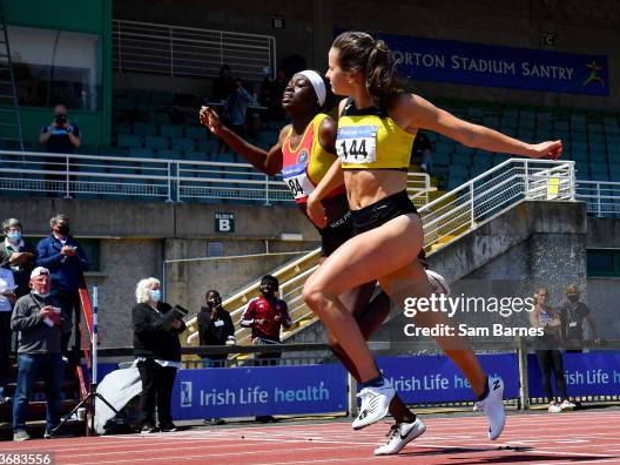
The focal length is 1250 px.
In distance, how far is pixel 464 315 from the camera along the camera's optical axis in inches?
899

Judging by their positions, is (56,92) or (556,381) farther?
(56,92)

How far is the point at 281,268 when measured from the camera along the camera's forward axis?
22.6 metres

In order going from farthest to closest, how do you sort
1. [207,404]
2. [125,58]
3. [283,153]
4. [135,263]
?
[125,58] → [135,263] → [207,404] → [283,153]

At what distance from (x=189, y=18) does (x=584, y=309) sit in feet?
49.0

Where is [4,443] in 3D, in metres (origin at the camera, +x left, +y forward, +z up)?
(3.22, 13.26, -2.22)

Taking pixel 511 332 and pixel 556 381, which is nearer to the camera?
pixel 556 381

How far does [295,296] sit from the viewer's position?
2250cm

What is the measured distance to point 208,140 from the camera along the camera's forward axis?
26.7 meters

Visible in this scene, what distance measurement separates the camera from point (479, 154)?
30439 mm

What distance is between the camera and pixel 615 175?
31.8 m

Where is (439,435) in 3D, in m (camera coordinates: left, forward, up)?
(-1.07, 10.31, -1.67)

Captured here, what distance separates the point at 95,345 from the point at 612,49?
26.9 metres

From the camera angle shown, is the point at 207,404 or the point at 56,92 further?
the point at 56,92

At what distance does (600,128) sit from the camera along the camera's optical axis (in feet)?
115

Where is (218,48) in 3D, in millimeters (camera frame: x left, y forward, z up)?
(2241, 30911, 4525)

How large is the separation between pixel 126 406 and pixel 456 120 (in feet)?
29.2

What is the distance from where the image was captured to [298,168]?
27.1ft

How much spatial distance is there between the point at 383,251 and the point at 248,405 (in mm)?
9747

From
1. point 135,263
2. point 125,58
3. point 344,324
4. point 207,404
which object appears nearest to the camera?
point 344,324

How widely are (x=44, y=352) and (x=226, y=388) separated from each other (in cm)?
301

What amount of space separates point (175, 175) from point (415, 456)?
58.3 feet

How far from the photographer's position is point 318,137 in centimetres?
809
